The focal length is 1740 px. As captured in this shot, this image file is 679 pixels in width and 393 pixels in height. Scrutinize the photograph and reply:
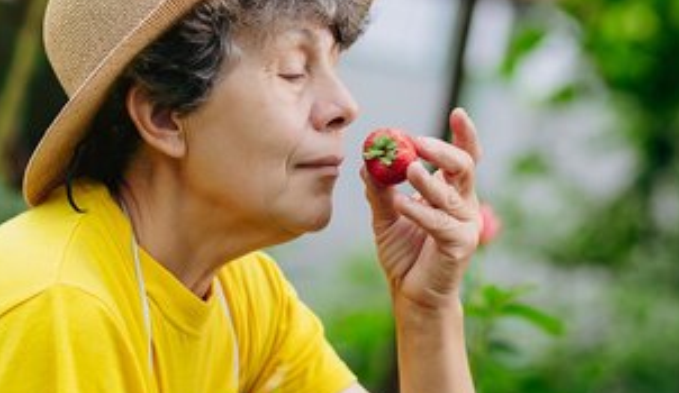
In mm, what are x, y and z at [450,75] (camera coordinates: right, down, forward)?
(276, -302, 4343)

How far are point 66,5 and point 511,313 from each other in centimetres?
108

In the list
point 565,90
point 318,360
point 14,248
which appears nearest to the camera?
point 14,248

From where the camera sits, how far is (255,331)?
206cm

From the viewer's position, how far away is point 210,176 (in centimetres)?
187

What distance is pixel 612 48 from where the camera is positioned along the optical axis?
698 centimetres

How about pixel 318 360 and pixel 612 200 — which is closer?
pixel 318 360

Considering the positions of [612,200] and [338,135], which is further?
[612,200]

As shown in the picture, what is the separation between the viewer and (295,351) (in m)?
2.10

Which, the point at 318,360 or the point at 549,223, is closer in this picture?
the point at 318,360

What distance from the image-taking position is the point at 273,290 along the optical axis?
2.14 metres

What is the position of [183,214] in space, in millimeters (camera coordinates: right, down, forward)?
(-173, 20, 1922)

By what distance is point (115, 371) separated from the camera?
5.49 ft

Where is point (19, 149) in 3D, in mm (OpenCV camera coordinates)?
(-885, -130, 4781)

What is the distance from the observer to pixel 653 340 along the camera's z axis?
322 inches

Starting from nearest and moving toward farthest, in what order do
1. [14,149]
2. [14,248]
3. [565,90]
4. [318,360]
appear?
[14,248] < [318,360] < [14,149] < [565,90]

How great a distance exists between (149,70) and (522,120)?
1157 cm

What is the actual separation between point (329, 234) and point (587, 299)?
3141mm

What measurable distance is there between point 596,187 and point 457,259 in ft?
25.2

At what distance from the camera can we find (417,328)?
1.90 metres

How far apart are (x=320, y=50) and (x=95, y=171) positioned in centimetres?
29

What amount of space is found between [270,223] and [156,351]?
183 mm

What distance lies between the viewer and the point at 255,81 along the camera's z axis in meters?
1.87
